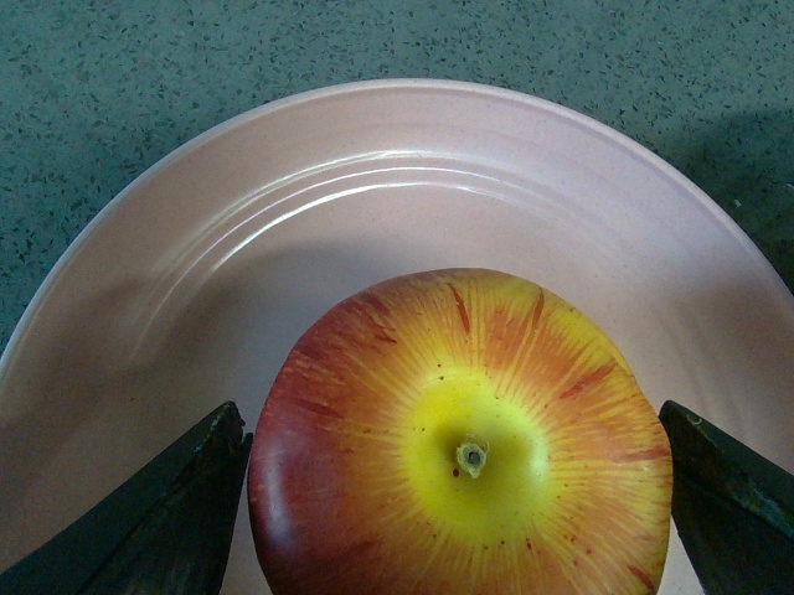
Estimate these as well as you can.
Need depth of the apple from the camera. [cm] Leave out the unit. 7
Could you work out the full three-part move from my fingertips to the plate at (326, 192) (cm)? left: 3, up: 3 and forward: 6
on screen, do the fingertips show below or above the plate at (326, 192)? below
